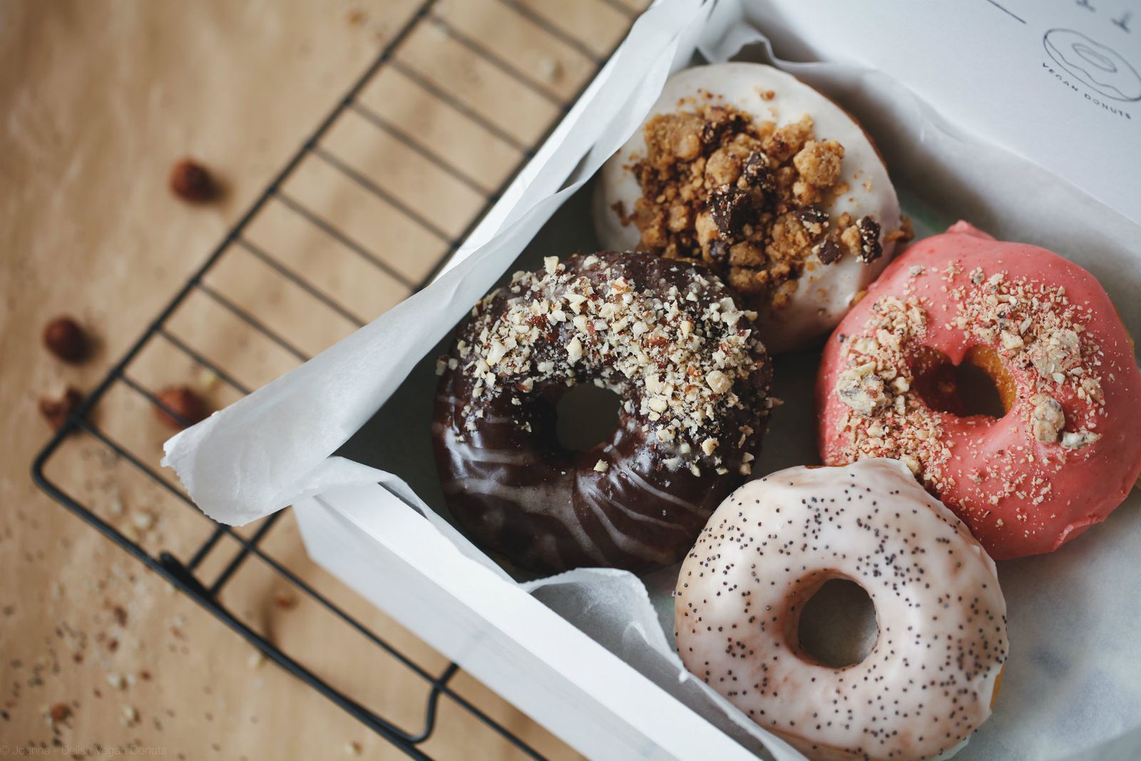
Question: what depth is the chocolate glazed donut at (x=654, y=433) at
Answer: 14.8in

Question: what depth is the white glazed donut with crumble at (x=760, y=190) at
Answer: 15.4in

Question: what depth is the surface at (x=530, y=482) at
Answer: 15.1in

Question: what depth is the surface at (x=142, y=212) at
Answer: 20.3in

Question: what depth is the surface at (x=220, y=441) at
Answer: 14.0in

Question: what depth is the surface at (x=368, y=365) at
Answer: 14.5in

